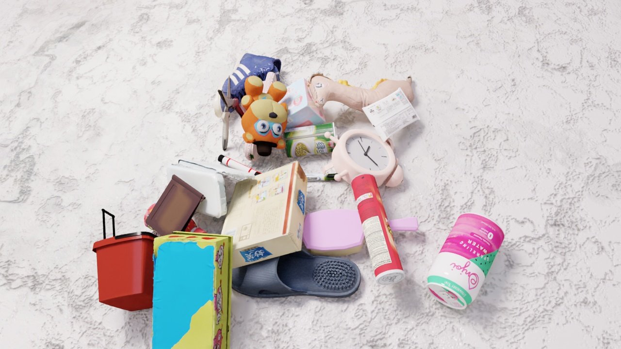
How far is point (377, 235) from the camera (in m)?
0.810
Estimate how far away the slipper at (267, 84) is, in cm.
107.5
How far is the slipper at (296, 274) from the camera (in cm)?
84.4
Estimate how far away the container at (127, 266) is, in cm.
86.9
